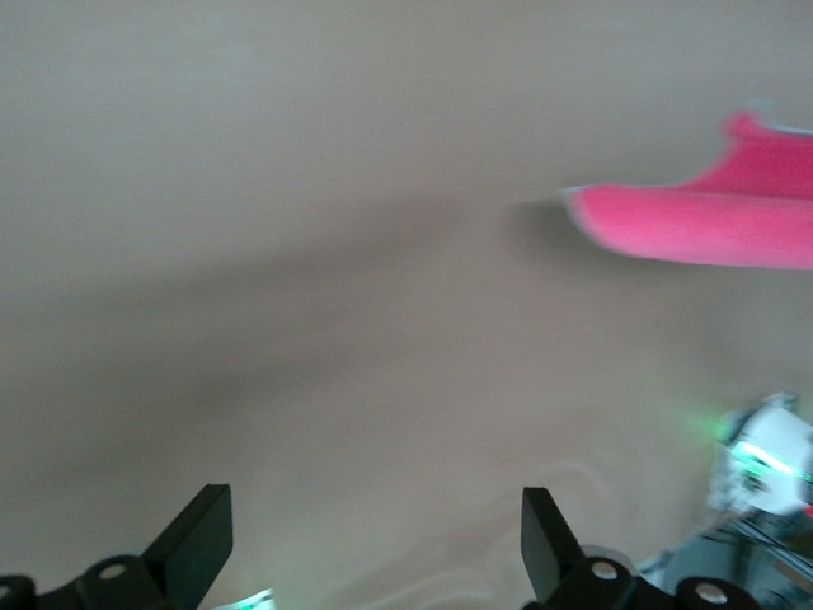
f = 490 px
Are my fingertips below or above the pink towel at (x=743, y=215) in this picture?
In the picture, the fingertips are below the pink towel at (x=743, y=215).
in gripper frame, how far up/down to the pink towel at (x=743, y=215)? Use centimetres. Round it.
Move 10 cm up.
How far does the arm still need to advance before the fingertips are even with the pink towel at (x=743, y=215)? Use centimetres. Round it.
10 cm more.
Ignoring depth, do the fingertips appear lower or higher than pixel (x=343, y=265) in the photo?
In the photo, the fingertips appear lower than pixel (x=343, y=265).
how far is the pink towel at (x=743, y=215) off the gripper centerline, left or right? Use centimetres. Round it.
About 18 cm right.
